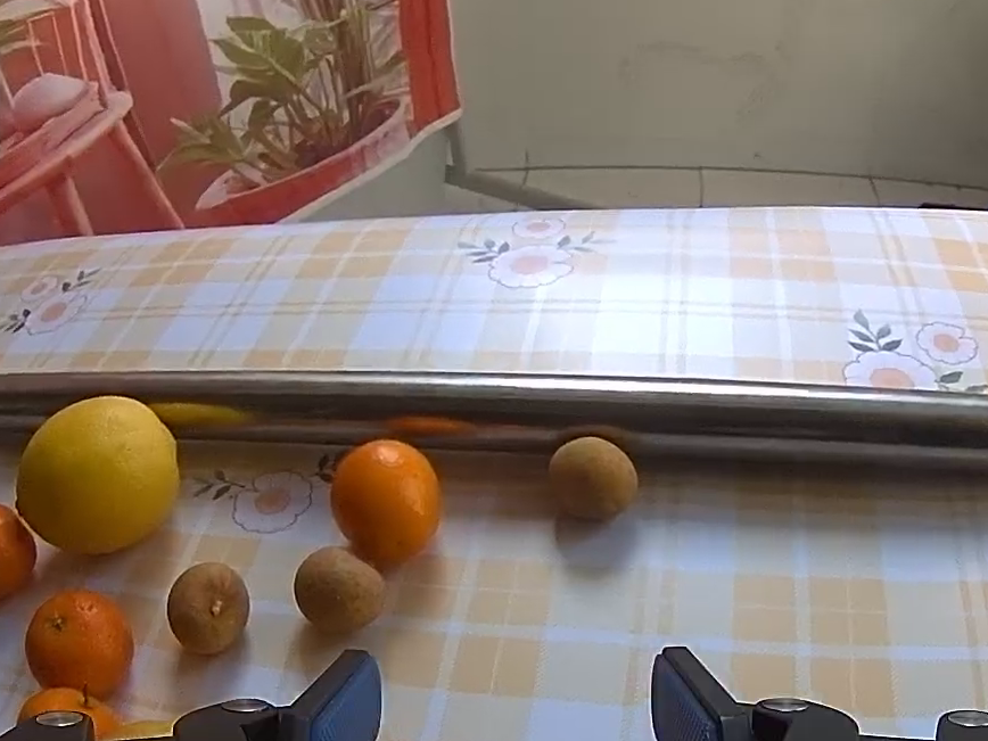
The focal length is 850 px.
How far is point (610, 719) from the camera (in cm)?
23.3
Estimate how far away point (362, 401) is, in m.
0.30
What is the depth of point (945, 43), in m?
1.11
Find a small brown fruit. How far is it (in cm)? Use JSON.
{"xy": [210, 603], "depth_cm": 25.1}
